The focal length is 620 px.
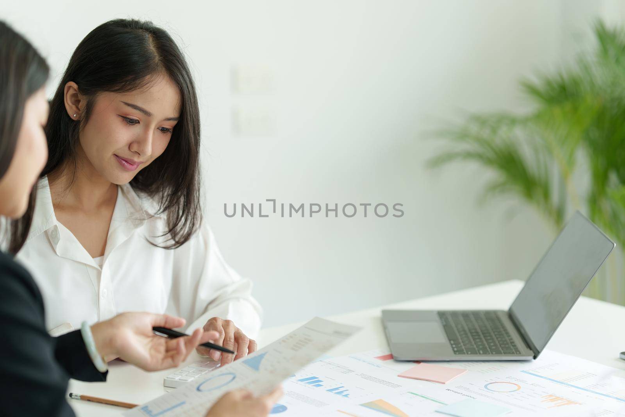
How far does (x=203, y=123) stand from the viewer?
2402mm

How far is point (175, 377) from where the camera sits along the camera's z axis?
43.8 inches

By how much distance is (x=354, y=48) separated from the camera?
271 cm

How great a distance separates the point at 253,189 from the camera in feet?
8.45

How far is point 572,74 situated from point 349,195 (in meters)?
1.11

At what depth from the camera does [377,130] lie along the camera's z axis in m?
2.84

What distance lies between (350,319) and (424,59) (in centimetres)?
174

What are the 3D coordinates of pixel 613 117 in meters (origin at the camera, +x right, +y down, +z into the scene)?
(1.25, -0.37, 2.56)

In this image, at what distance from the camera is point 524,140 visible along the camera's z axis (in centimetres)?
318

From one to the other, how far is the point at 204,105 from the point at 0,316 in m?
1.80

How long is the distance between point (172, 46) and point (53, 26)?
91cm

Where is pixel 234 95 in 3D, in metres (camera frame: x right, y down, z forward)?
(-0.31, -0.44, 2.45)

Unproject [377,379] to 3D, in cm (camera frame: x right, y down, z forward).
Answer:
(12, 31, 114)

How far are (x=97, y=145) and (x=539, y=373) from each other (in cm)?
102

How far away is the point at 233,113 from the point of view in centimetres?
246

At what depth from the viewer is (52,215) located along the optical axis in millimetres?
1354

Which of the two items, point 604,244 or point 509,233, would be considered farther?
point 509,233

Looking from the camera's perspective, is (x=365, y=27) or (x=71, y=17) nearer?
(x=71, y=17)

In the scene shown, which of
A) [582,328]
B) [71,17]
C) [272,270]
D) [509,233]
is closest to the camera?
[582,328]

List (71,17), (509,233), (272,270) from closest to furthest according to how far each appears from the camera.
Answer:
(71,17)
(272,270)
(509,233)

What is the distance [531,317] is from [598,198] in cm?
152

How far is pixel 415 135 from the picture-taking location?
2.96 meters
